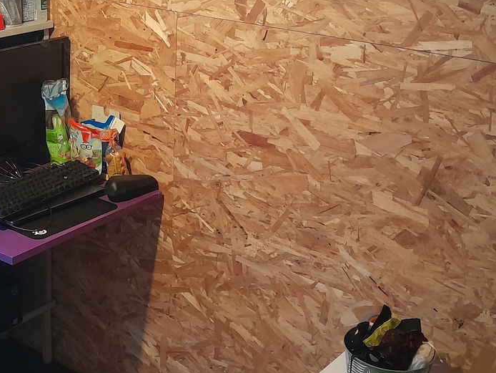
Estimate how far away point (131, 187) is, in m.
2.552
